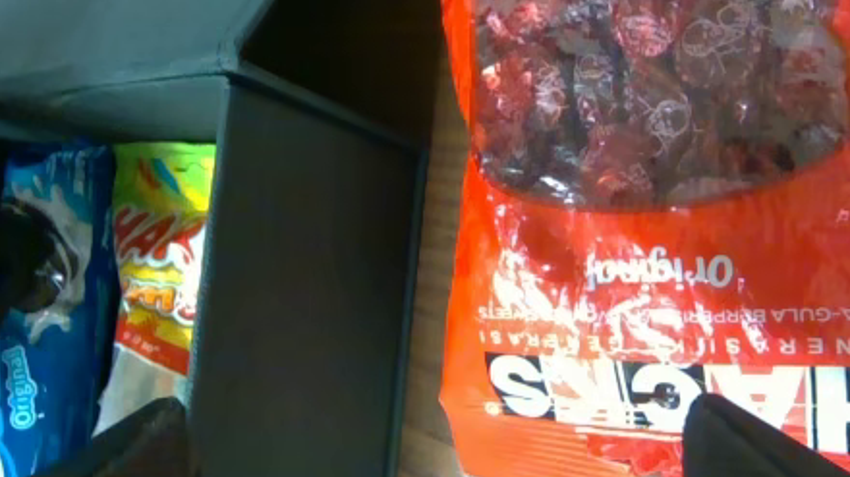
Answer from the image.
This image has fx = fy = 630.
Operator: Work out how much the end effector should move sideways and vertically to point at the Haribo bag @ 675,277.
(A) left by 5 centimetres / up by 0 centimetres
(B) right by 5 centimetres / up by 0 centimetres
Robot: (B)
Operator: Give the depth of the blue stick wrapper @ 43,356 relative to the camera.
(A) 24 centimetres
(B) 40 centimetres
Robot: (A)
Operator: Tell me the sideways distance I'd have to cover to line up with the blue stick wrapper @ 43,356.
(A) left by 15 centimetres
(B) right by 15 centimetres
Robot: (A)
